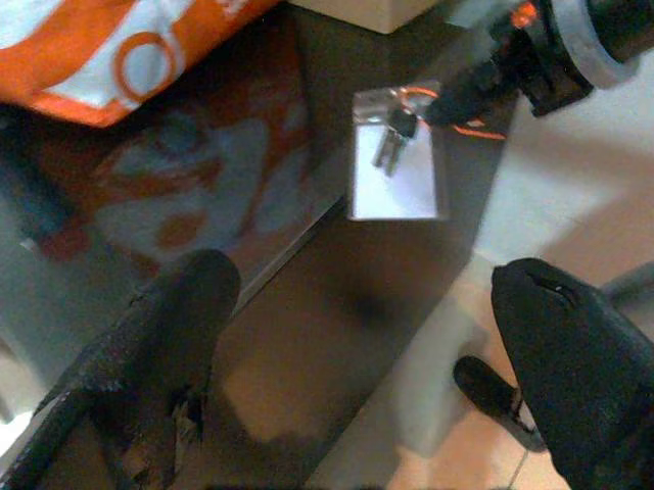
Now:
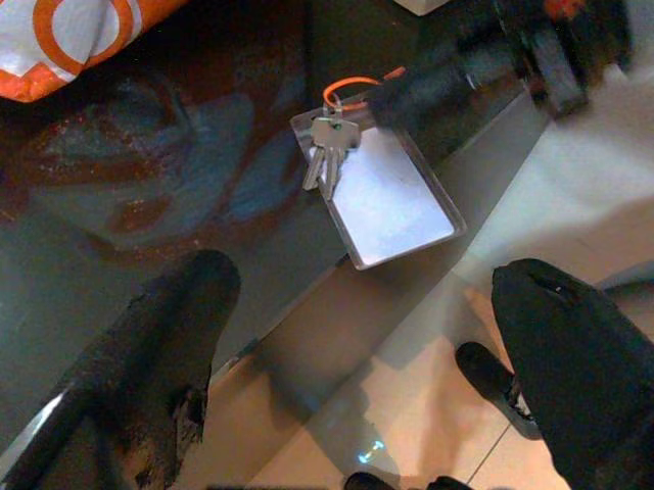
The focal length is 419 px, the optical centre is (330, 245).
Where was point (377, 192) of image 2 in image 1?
moved
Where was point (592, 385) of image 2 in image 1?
on the gripper
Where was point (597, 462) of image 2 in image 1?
on the gripper
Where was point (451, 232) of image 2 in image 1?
moved
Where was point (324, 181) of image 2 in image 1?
moved
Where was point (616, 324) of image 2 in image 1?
on the gripper
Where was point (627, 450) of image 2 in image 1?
on the gripper
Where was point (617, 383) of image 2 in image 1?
on the gripper
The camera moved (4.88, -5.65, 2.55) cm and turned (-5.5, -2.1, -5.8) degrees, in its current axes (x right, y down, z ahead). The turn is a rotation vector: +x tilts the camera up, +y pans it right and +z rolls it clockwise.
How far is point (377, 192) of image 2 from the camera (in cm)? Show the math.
Same point in image 1: it moved, so can't triangulate
Depth ≈ 22.8 cm
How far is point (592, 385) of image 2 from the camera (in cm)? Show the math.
Same point in image 1: it moves with the camera, so can't triangulate
Depth ≈ 6.8 cm
